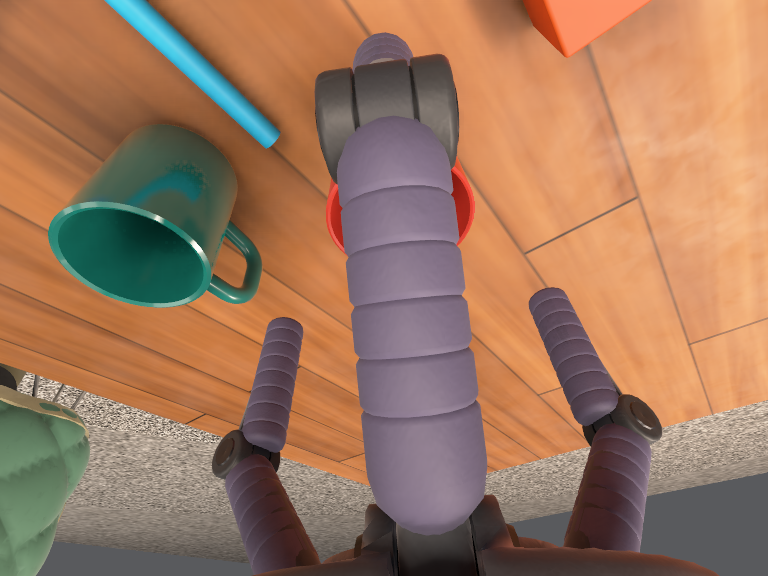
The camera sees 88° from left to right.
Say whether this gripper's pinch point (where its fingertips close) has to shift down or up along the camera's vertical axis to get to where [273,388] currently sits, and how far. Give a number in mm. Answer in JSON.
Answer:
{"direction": "down", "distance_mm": 44}

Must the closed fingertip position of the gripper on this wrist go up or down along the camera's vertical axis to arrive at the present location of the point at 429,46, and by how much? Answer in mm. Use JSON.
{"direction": "up", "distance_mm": 120}

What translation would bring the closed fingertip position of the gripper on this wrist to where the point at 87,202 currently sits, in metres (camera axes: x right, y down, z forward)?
(-0.142, -0.028, 0.048)

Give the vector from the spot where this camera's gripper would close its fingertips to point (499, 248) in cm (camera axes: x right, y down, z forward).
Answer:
(8.8, -2.2, 19.7)

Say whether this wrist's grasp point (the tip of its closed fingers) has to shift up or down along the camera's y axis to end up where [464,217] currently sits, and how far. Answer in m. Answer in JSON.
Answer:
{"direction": "up", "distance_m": 0.022}

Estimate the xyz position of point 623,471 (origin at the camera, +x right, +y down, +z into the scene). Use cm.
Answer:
(5.8, 4.4, 9.5)

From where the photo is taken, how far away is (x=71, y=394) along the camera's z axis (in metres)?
2.089

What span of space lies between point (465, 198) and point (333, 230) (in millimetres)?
62

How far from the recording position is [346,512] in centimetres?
412.0

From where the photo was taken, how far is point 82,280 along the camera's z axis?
0.708ft

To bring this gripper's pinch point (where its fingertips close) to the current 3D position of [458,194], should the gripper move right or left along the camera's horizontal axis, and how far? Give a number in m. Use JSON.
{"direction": "right", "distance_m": 0.029}

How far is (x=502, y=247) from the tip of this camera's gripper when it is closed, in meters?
0.217

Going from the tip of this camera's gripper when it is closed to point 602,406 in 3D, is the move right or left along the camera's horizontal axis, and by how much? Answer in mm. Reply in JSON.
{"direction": "right", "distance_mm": 54}

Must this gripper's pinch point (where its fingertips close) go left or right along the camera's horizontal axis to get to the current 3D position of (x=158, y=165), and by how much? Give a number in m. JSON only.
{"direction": "left", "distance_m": 0.126}

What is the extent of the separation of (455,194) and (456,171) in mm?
38

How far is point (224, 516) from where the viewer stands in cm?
402.6

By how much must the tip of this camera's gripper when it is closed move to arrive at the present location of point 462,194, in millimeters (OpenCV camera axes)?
(29, -33, 53)

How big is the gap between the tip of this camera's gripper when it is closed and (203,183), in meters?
0.150

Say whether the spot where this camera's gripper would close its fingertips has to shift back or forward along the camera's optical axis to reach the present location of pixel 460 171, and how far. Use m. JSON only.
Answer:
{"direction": "forward", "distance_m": 0.029}
